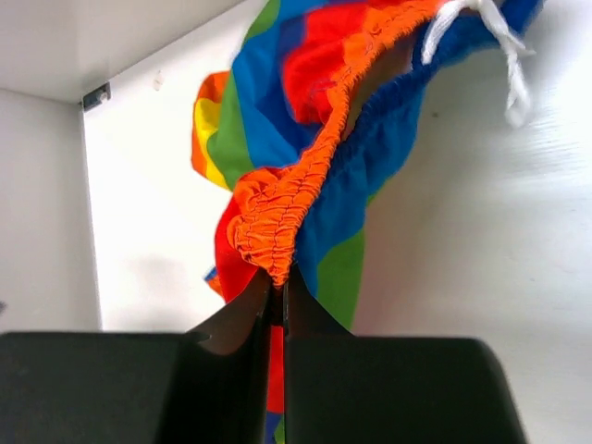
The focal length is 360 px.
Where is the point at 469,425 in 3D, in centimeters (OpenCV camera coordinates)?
(1.3, 1.5, 2.8)

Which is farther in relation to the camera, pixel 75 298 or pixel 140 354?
pixel 75 298

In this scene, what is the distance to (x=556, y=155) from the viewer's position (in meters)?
0.307

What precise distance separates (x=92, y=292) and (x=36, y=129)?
1.210ft

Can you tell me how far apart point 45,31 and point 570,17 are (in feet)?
2.042

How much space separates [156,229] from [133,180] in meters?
0.110

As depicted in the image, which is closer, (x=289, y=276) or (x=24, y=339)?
(x=24, y=339)

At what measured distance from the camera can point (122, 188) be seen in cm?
66.7

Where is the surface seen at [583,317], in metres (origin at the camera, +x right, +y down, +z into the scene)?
(0.244, 0.076, 0.303)

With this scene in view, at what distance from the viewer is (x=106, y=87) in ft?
2.231

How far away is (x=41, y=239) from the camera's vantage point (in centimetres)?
72.7

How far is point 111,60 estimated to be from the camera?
592mm

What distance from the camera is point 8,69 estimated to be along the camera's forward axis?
0.583 m

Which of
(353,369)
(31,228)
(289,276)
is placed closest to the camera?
(353,369)

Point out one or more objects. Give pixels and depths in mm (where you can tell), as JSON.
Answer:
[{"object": "gathered orange waistband", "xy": [287, 208]}, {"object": "white drawstring", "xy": [513, 78], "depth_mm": 317}]

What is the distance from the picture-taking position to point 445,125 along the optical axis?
1.165ft

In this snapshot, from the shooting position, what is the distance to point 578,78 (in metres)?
0.297

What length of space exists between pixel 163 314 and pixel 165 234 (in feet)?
0.457
